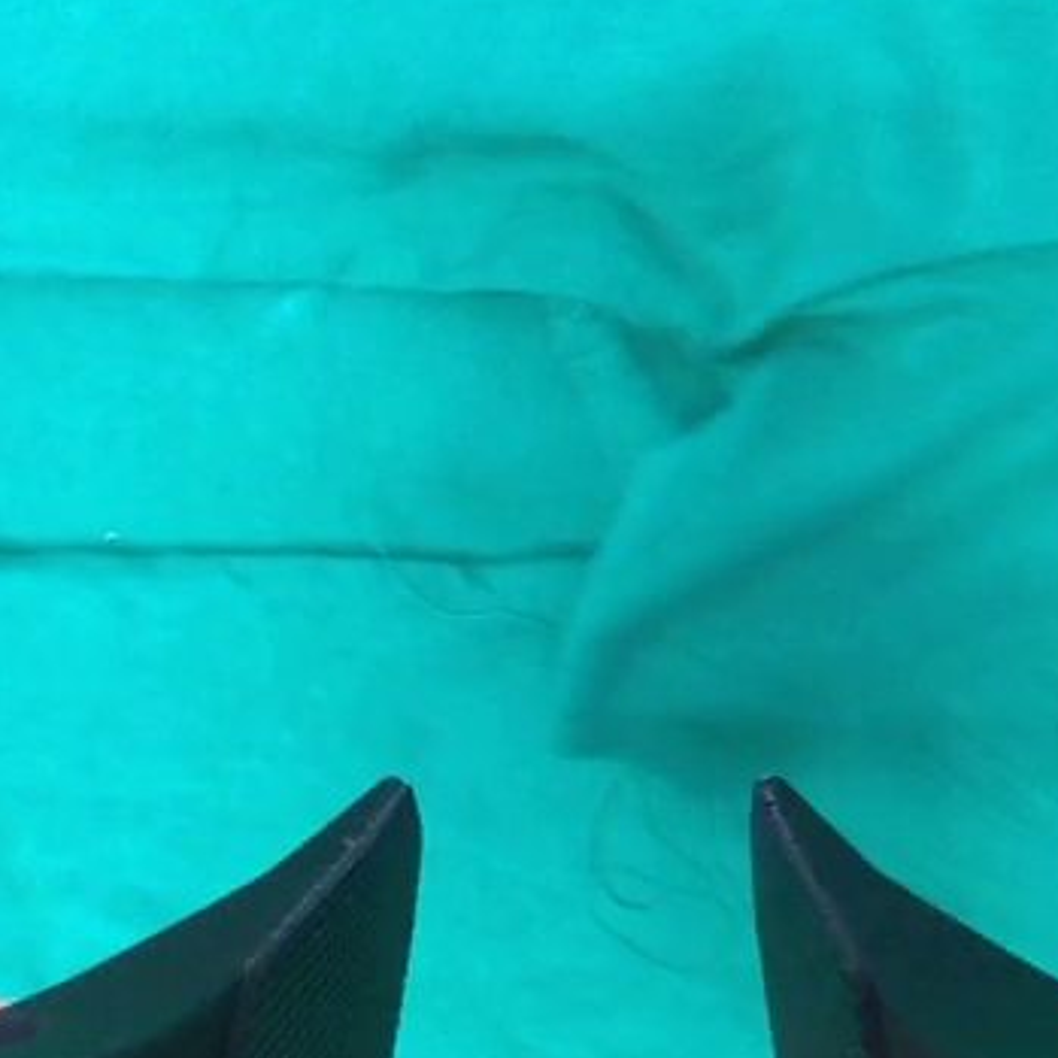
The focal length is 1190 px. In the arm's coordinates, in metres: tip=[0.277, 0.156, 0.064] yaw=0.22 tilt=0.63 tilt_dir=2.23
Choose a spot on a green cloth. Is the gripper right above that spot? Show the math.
Green cloth: pixel (977, 377)
Where the gripper would land: (667, 695)
Error right in the image ≈ 0.043 m
Error up in the image ≈ 0.051 m
Image right, in the arm's axes = (cos(yaw), sin(yaw)) = (cos(0.22), sin(0.22)) = (0.976, 0.218)
Image up, in the arm's axes = (-sin(yaw), cos(yaw)) = (-0.218, 0.976)
Move = error right * image right + error up * image up = 0.043 * (0.976, 0.218) + 0.051 * (-0.218, 0.976) = (0.031, 0.059) m
New position = tip + move = (0.277, 0.156) + (0.031, 0.059) = (0.308, 0.215) m
Distance to move = sqrt(0.031^2 + 0.059^2) = 0.067 m
Lined up (within 0.02 m)? 0.067 >= 0.02, so no
